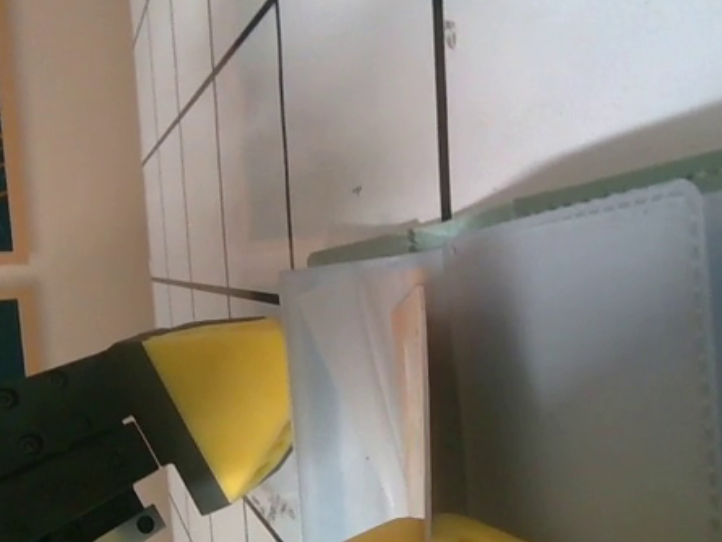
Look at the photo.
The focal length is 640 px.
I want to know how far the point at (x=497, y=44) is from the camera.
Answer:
10.9 centimeters.
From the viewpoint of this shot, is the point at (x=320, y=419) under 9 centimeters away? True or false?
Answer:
False.
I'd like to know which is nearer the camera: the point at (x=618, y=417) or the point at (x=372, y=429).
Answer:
The point at (x=618, y=417).
